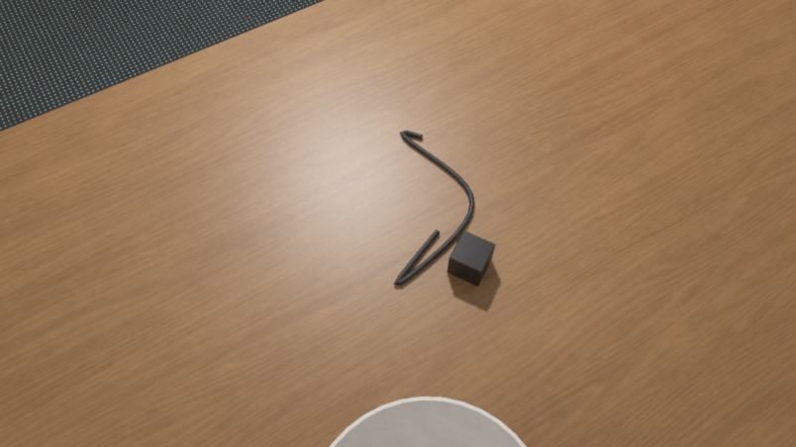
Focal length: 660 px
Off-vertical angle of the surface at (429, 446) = 46°
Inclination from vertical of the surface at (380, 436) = 33°
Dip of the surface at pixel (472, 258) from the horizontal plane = 0°
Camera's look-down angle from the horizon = 60°
